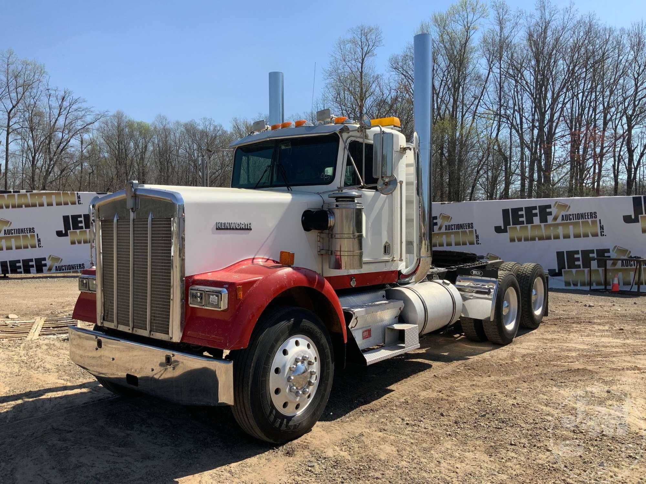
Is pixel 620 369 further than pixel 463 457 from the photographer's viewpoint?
Yes

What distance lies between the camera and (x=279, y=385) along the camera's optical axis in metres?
3.72

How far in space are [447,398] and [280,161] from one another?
300cm

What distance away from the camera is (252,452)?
3719 mm

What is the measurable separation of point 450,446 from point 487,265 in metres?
4.59

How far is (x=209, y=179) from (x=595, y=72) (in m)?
32.4

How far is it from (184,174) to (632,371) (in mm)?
42882

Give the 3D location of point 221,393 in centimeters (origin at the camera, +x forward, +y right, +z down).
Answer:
(333, -68, 103)

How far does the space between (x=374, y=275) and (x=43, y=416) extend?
3438 millimetres

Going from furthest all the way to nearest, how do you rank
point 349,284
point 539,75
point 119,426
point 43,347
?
point 539,75 > point 43,347 > point 349,284 > point 119,426

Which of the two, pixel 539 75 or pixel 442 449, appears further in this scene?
pixel 539 75

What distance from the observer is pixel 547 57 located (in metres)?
31.5

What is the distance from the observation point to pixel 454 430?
4.16 meters

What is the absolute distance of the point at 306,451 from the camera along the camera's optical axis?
3760 millimetres

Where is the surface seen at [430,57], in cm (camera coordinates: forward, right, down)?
(649, 142, -242)

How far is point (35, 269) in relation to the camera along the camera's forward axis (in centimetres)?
1492

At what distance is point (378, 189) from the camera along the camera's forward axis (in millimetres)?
4828

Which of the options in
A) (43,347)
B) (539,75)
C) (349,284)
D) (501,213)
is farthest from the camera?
(539,75)

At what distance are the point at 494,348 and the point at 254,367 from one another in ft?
15.8

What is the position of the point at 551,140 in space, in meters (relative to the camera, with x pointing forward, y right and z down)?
(31.17, 14.42, -6.42)

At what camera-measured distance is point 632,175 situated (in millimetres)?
31250

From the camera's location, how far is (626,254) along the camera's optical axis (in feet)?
42.4

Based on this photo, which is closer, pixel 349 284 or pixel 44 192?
pixel 349 284
